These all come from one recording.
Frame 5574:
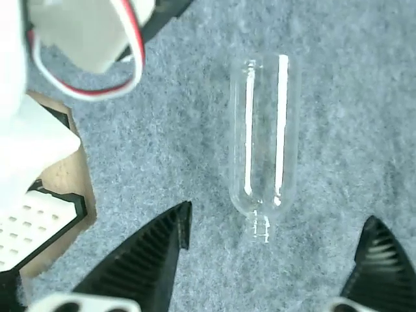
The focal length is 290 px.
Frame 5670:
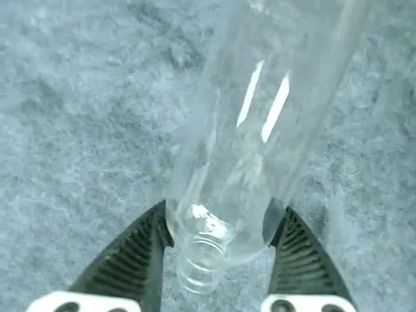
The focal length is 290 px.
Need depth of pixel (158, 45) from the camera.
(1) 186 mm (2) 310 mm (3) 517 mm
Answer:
(1) 186 mm
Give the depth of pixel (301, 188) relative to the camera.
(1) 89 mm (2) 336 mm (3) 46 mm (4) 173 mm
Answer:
(4) 173 mm
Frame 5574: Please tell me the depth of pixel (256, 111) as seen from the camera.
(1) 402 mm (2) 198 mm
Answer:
(2) 198 mm
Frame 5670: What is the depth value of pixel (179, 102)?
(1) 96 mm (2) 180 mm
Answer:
(2) 180 mm
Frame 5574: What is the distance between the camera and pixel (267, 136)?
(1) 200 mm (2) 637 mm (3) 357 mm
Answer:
(1) 200 mm
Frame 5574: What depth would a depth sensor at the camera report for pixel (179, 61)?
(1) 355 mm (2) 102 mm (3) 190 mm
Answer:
(3) 190 mm
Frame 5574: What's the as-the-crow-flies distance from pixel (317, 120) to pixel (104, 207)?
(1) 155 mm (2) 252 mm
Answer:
(1) 155 mm
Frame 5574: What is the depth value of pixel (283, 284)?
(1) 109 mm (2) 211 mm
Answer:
(2) 211 mm
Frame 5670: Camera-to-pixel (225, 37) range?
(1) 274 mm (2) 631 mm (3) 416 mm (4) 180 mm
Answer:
(4) 180 mm
